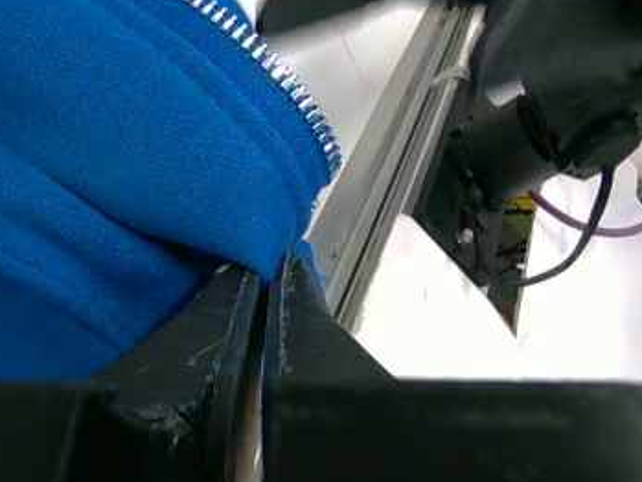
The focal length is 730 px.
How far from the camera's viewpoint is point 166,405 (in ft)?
0.24

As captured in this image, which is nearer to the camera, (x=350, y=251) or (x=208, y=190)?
(x=208, y=190)

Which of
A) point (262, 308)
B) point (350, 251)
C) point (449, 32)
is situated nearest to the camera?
point (262, 308)

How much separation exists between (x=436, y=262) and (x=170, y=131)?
34.9 cm

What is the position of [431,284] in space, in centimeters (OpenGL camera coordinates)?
(6.7, -2.6, -44.8)

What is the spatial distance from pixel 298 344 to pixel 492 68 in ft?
0.32

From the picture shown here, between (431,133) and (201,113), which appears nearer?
(201,113)

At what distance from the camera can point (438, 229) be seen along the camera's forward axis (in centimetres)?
47.8

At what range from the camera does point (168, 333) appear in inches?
3.90

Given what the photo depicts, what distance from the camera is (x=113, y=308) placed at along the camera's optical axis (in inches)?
5.32

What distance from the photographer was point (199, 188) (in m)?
0.13

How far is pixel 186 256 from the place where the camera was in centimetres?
14.0

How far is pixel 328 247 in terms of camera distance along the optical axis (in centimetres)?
39.7

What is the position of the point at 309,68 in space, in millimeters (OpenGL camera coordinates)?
(-7, 111, -462)

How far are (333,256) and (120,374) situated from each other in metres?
0.31

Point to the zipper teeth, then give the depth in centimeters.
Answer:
[232, 28], 14.0 centimeters

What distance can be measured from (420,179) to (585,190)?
281 mm

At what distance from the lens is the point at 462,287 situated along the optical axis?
0.47m
